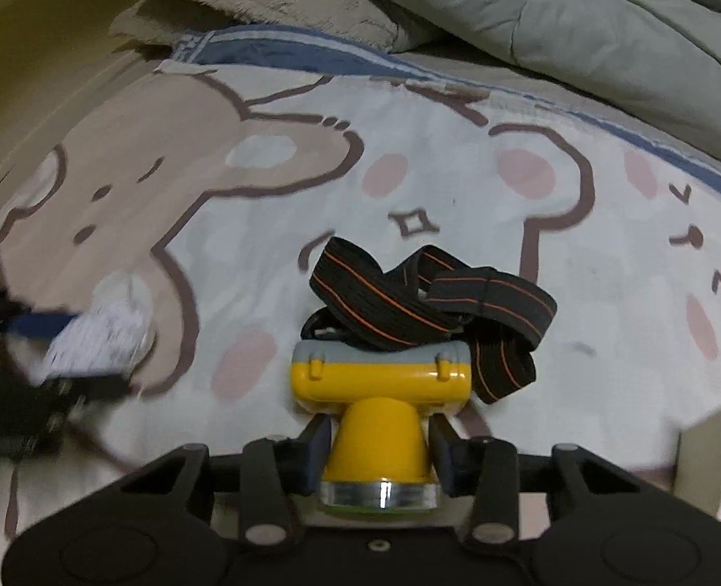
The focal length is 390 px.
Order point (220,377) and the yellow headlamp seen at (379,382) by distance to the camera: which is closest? the yellow headlamp seen at (379,382)
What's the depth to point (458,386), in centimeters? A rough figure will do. approximately 13 cm
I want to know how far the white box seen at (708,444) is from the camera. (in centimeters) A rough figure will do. approximately 12 cm
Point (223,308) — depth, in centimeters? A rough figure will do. approximately 23 cm
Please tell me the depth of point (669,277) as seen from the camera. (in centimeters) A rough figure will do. approximately 21 cm
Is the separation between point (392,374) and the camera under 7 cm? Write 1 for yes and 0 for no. 0
